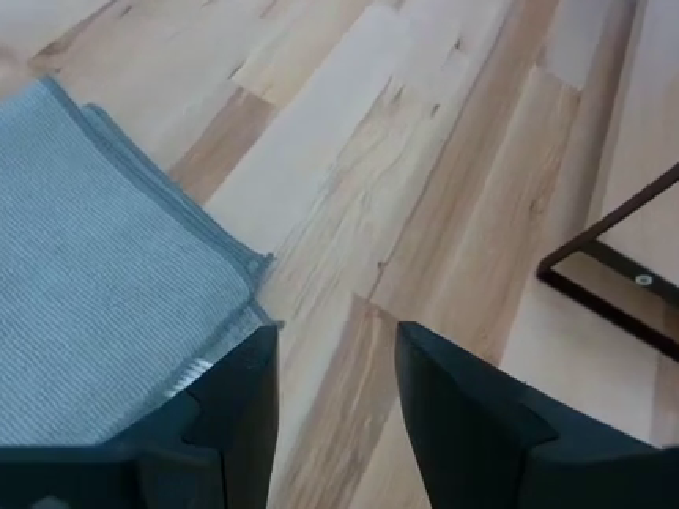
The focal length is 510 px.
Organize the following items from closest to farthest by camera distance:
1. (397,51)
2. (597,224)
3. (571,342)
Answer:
(597,224)
(571,342)
(397,51)

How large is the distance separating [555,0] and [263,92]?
1.027ft

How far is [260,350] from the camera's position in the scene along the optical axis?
90 millimetres

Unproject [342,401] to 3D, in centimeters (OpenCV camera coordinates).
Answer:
(0.1, 6.9, 24.0)

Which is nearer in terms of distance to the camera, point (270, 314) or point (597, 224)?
point (270, 314)

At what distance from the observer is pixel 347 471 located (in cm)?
22.6

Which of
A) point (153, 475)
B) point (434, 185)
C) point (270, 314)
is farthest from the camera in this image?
point (434, 185)

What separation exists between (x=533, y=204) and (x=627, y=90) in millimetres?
102

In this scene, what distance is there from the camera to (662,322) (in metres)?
0.316

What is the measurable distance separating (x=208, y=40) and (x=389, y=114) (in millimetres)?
127

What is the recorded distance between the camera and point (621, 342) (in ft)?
1.025

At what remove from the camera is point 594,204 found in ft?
0.997

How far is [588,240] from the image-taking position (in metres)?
0.279

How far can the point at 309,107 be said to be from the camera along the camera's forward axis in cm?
32.1

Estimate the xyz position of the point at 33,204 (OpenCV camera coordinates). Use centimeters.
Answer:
(-13.7, -2.3, 21.5)

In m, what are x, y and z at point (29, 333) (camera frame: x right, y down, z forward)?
(-0.123, 0.031, 0.190)

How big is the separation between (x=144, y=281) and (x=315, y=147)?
13.8cm

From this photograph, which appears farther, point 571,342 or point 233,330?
point 571,342

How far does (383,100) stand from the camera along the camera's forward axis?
0.346 m

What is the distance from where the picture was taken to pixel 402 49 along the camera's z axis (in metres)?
0.376

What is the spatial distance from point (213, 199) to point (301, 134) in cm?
7.4

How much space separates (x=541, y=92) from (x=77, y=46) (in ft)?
1.072

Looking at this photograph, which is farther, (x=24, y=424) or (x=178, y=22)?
(x=178, y=22)
